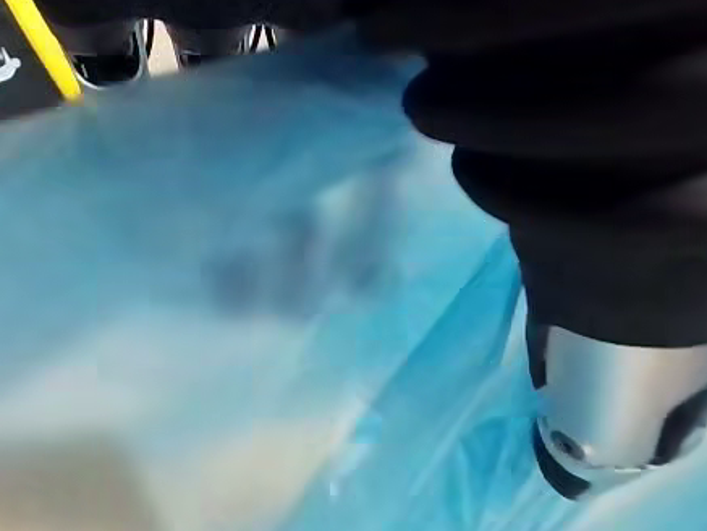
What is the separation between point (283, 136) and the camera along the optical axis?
113 mm

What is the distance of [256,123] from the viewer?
0.365ft

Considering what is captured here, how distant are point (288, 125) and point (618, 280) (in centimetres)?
7.5

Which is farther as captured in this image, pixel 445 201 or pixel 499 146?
pixel 445 201

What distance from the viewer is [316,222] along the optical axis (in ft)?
0.41

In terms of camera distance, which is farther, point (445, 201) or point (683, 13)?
point (445, 201)

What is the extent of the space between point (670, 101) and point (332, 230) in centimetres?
8.4

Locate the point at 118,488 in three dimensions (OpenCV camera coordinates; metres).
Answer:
(-0.083, 0.078, 0.169)

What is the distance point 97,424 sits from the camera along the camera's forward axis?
172mm

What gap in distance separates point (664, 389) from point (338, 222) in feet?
0.29

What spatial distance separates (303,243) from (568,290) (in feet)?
0.22

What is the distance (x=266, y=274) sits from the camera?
0.13m

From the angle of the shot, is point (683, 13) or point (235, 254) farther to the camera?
point (235, 254)

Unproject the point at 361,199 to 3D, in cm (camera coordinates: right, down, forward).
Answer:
(0.2, -1.7, 12.4)

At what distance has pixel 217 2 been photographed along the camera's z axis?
76 mm

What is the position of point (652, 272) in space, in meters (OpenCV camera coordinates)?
(0.037, 0.001, 0.064)

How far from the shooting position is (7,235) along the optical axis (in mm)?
120

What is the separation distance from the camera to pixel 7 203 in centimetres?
11.9

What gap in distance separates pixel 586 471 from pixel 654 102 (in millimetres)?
107

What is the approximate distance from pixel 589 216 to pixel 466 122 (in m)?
0.02

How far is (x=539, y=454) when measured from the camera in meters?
0.12
